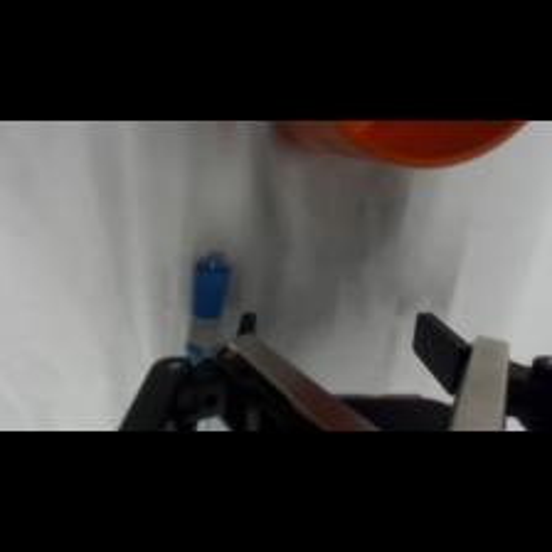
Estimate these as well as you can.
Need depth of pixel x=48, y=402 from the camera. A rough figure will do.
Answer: 15 cm
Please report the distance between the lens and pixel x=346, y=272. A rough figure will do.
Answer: 17 cm
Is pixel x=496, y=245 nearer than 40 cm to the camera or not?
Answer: yes
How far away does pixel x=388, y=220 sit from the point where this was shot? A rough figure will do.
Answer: 16 cm
